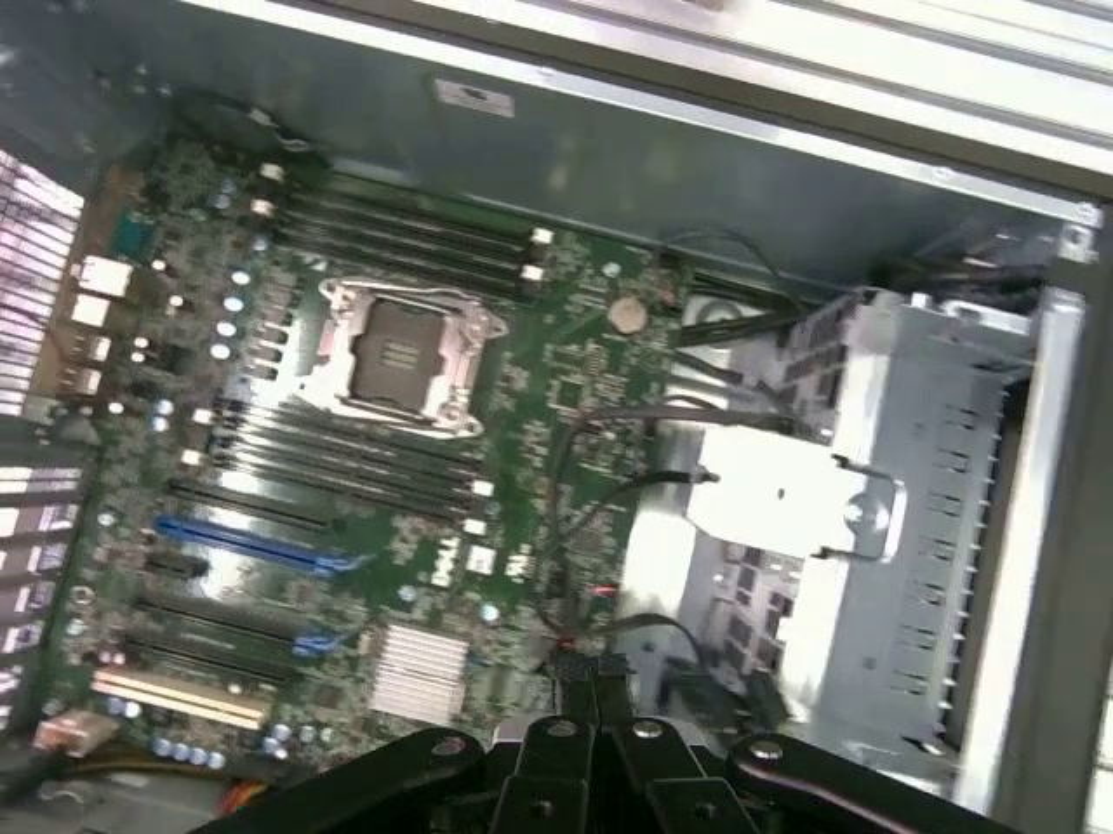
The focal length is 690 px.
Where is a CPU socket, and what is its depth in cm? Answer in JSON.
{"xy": [400, 351], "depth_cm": 36.9}
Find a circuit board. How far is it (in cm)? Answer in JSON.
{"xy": [306, 577], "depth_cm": 36.1}
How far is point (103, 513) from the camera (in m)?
0.362
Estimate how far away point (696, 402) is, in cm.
38.2
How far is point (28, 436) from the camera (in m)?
0.326
